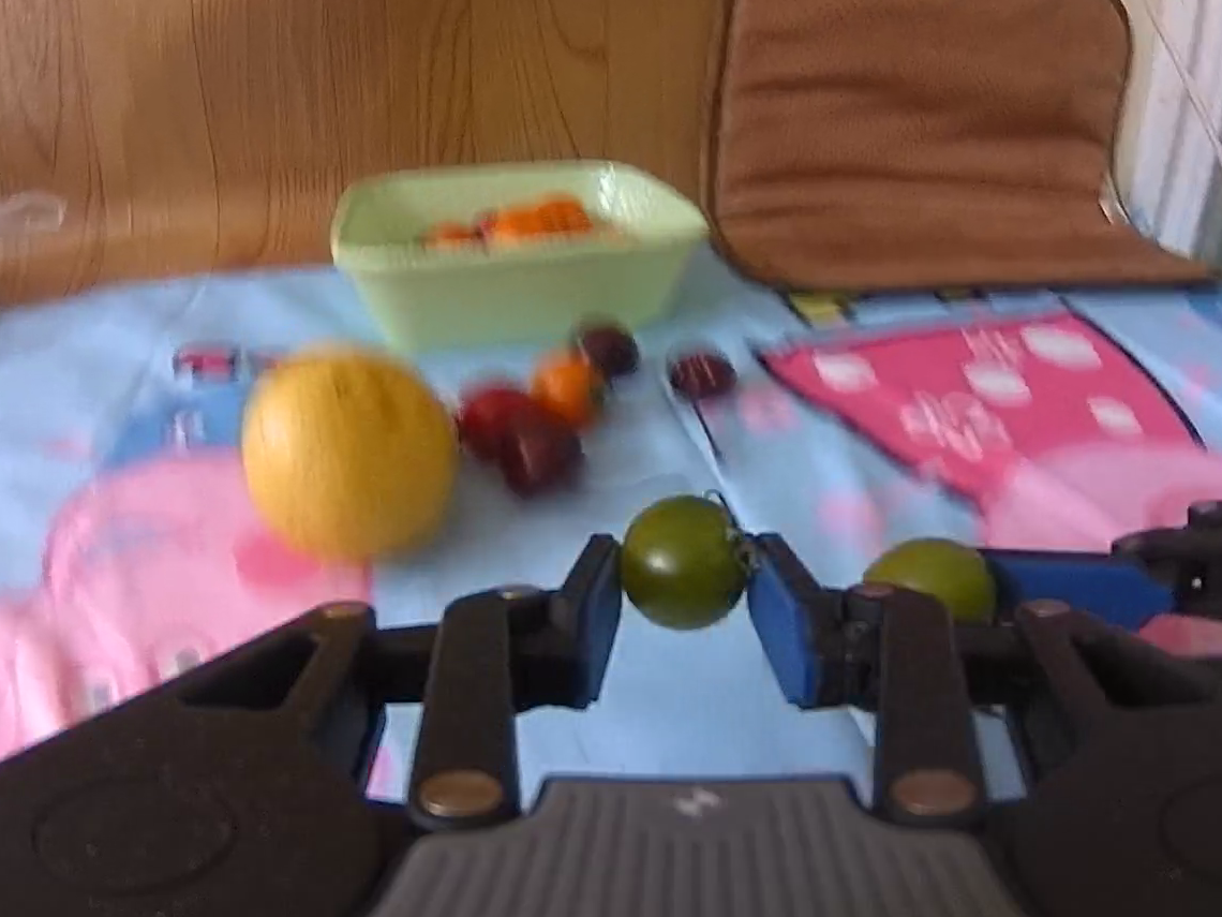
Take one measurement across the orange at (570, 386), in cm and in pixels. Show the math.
Actual span ≈ 2.7 cm
Edges: (539, 364), (598, 406)
Apparent span = √((598 - 539)² + (406 - 364)²) = 72 px
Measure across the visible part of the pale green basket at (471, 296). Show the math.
Actual span ≈ 16.0 cm
Edges: (340, 268), (706, 237)
Apparent span = √((706 - 340)² + (268 - 237)²) = 367 px
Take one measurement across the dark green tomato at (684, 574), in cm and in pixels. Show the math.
Actual span ≈ 2.4 cm
Edges: (684, 496), (684, 629)
Apparent span = 629 - 496 = 133 px
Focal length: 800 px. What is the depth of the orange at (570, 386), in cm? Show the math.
Depth = focal length × actual span / apparent span = 800 × 2.7 / 72 = 30.0 cm
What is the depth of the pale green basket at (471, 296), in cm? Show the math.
Depth = focal length × actual span / apparent span = 800 × 16.0 / 367 = 34.9 cm
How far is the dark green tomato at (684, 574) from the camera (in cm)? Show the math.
Depth = focal length × actual span / apparent span = 800 × 2.4 / 133 = 14.4 cm
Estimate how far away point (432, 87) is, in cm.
46.3
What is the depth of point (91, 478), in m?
0.239
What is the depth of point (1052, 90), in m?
0.568
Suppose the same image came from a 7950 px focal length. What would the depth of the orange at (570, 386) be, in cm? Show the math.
Depth = focal length × actual span / apparent span = 7950 × 2.7 / 72 = 298.1 cm
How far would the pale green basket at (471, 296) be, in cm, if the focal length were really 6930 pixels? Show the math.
Depth = focal length × actual span / apparent span = 6930 × 16.0 / 367 = 302.1 cm
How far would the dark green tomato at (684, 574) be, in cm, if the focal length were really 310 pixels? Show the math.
Depth = focal length × actual span / apparent span = 310 × 2.4 / 133 = 5.6 cm
